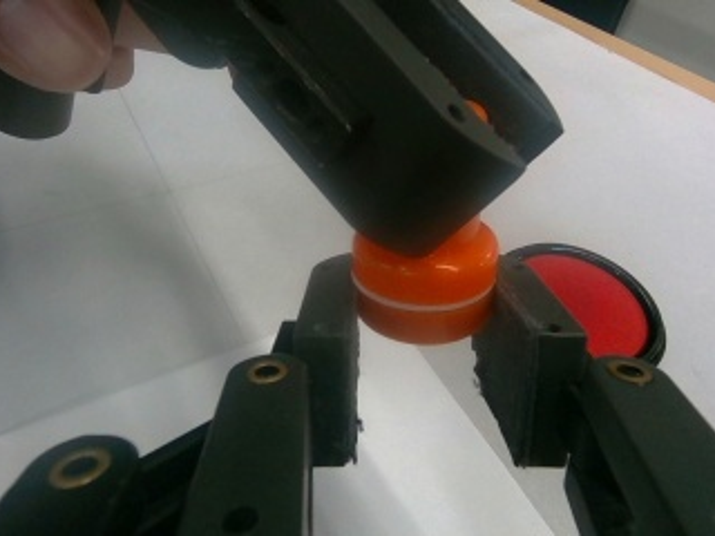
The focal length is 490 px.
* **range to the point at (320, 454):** 74 mm
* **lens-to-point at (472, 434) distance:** 158 mm
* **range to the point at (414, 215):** 74 mm
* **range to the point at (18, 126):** 143 mm
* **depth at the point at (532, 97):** 81 mm
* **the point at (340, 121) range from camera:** 66 mm
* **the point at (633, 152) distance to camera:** 292 mm
